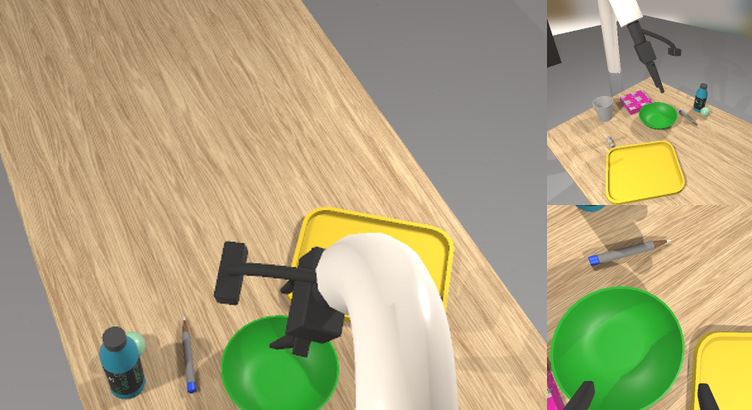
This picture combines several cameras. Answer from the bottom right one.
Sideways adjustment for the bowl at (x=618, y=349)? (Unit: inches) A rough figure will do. left by 2
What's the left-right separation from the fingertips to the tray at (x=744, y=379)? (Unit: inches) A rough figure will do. right by 6
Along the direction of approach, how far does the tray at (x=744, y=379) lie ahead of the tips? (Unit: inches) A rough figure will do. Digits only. 7
